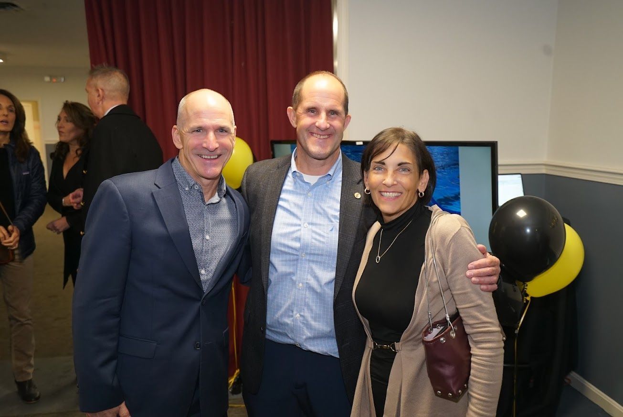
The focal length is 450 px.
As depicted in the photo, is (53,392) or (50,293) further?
(50,293)

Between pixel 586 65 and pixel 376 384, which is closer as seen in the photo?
pixel 376 384

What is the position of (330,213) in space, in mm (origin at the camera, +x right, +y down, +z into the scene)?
(68, 18, 1629)

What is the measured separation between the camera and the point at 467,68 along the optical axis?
296 cm

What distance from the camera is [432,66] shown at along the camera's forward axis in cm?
293

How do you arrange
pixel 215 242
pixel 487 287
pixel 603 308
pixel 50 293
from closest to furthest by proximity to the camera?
pixel 487 287 → pixel 215 242 → pixel 603 308 → pixel 50 293

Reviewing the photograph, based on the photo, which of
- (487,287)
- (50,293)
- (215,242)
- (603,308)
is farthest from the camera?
(50,293)

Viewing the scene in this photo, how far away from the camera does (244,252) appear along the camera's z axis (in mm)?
1804

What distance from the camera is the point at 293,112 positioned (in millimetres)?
1780

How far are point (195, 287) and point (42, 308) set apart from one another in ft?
12.3

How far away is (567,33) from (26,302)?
12.7 feet

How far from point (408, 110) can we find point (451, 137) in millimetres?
352

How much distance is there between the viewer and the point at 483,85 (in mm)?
2994

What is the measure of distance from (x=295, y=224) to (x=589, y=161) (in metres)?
2.13

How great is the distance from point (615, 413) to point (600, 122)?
5.57ft

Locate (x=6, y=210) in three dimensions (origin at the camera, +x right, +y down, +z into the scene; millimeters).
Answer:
(-1874, 10, 2750)

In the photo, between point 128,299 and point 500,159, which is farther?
point 500,159

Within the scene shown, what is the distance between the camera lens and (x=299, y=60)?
10.0 feet

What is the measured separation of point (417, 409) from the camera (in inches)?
53.0

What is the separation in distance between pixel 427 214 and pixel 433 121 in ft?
5.64

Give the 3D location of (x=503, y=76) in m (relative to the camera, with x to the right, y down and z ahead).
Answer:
(1.29, -0.89, 3.00)

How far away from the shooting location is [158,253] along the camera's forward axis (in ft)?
4.53

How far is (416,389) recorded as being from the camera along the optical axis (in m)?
1.34
